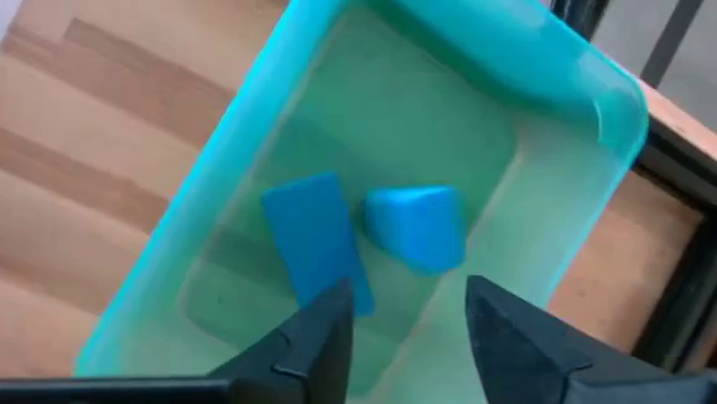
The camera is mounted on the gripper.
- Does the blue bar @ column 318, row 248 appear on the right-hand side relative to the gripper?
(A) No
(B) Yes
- (A) No
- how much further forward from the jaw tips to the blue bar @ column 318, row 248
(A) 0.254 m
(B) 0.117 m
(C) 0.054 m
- (C) 0.054 m
